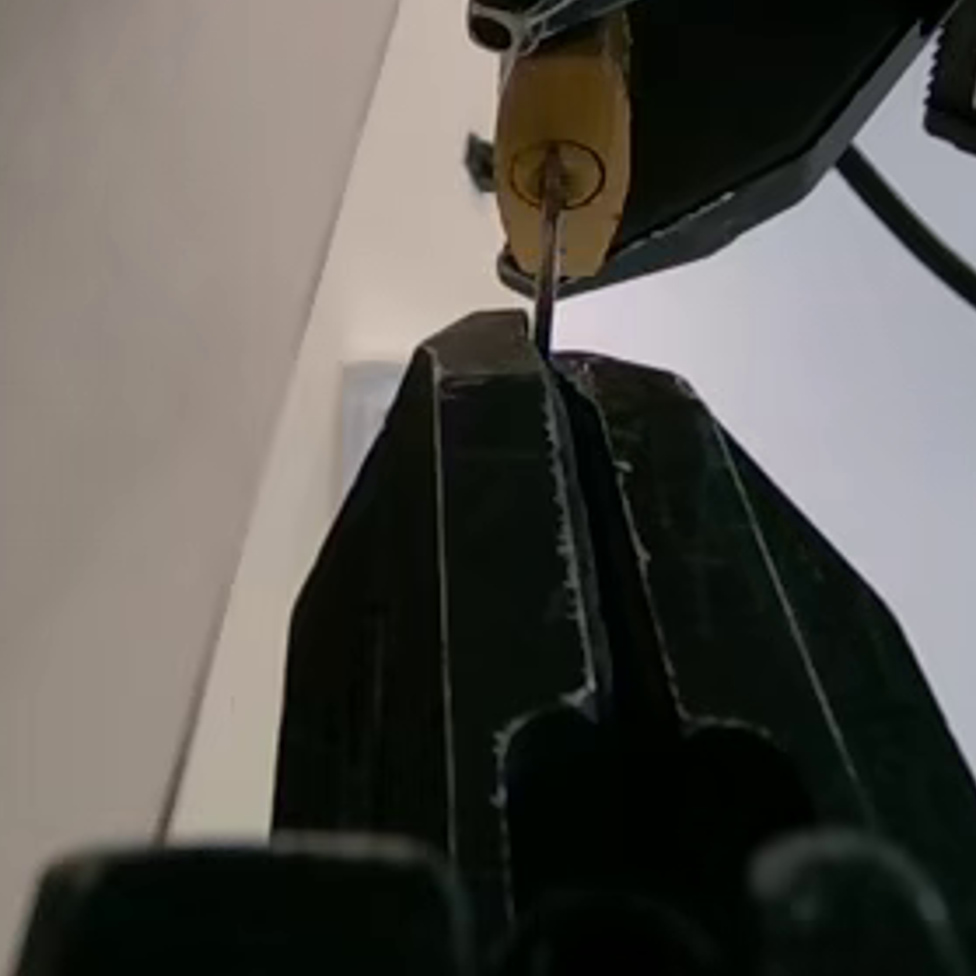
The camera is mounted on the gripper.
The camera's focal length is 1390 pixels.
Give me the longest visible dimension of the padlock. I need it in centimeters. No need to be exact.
2cm.
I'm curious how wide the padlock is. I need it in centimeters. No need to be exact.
1cm.
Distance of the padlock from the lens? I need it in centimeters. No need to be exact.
10cm.
